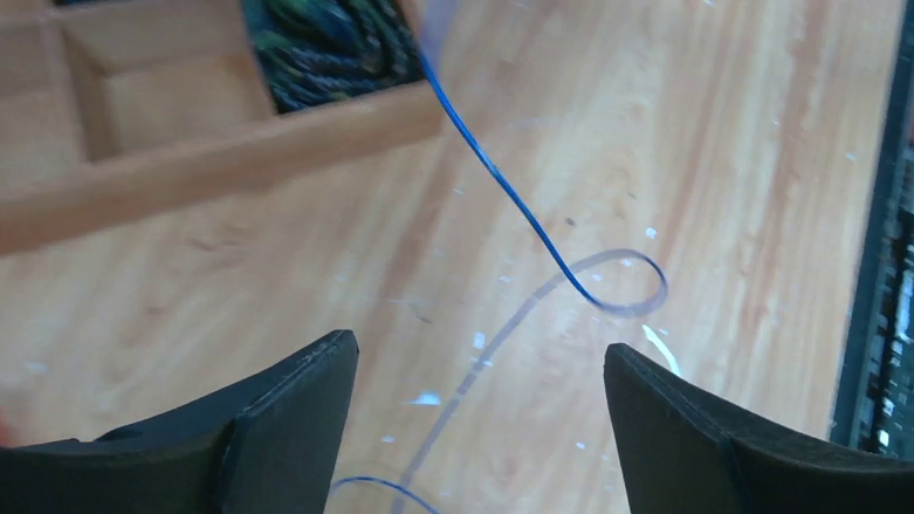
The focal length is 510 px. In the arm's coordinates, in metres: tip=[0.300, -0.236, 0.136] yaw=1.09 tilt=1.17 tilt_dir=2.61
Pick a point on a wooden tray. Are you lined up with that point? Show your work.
Wooden tray: pixel (132, 128)
Going straight down, the gripper lands at: (455, 388)
Gap right in the image ≈ -0.184 m
Gap up in the image ≈ 0.135 m
Image right, in the arm's axes = (cos(yaw), sin(yaw)) = (cos(1.09), sin(1.09)) = (0.462, 0.887)
Image up, in the arm's axes = (-sin(yaw), cos(yaw)) = (-0.887, 0.462)
Move = gap right · image right + gap up · image up = -0.184 · (0.462, 0.887) + 0.135 · (-0.887, 0.462) = (-0.205, -0.101) m
Goal = tip + move = (0.300, -0.236) + (-0.205, -0.101) = (0.095, -0.337) m
Distance to move = √((-0.205)² + (-0.101)²) = 0.229 m
Lined up (within 0.02 m)? 0.229 ≥ 0.02, so no
